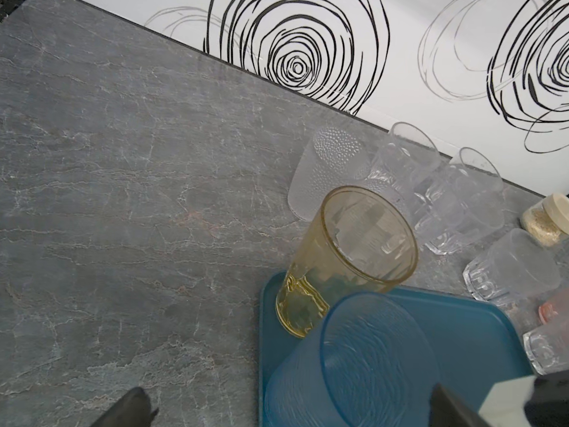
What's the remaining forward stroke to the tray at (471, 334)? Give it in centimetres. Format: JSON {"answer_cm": 25.7}
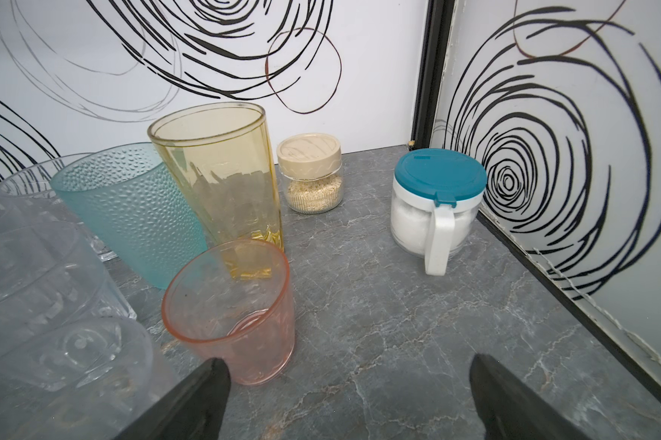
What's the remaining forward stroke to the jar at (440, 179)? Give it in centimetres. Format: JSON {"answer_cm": 15.7}
